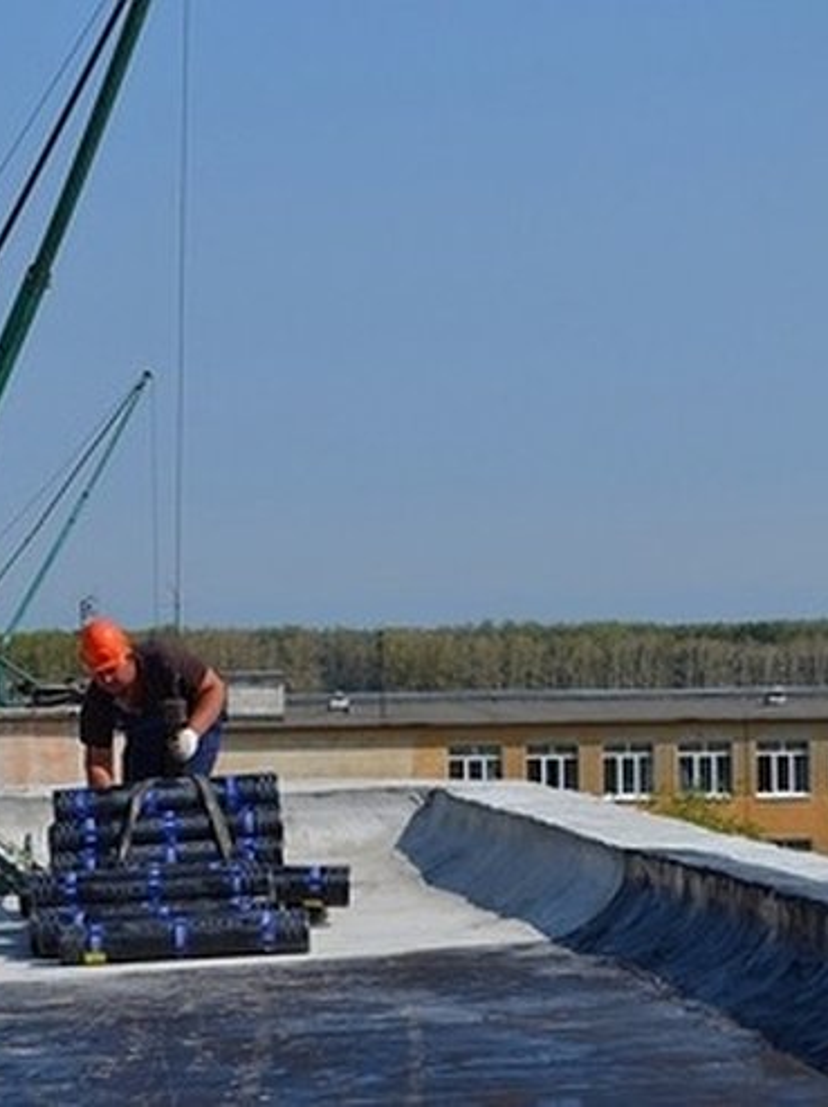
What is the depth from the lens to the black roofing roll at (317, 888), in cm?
1200.0
